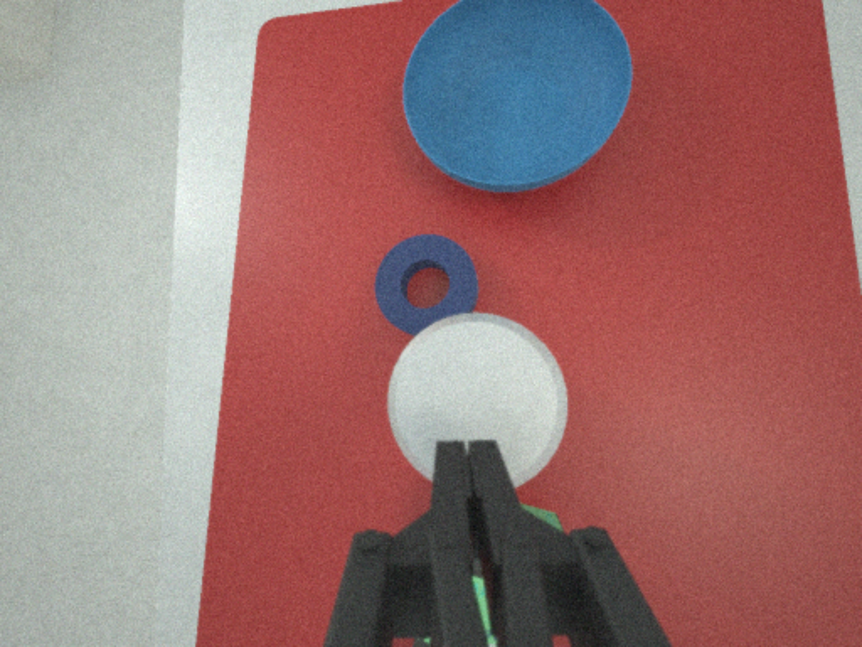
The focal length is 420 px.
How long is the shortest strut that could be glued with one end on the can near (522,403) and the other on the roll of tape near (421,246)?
1.4 centimetres
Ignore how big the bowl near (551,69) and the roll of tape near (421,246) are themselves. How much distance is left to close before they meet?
3.4 centimetres
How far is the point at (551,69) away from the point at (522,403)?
25.3 centimetres
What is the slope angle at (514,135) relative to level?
0°
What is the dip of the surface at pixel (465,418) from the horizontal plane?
0°
